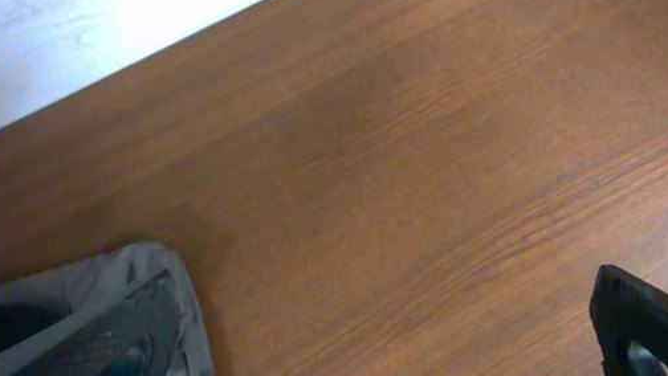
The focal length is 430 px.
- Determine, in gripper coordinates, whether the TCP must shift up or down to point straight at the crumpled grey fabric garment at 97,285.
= down
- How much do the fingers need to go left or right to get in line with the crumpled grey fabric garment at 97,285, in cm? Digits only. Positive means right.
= -26.5
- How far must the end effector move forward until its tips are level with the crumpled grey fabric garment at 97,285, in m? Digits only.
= 0.218
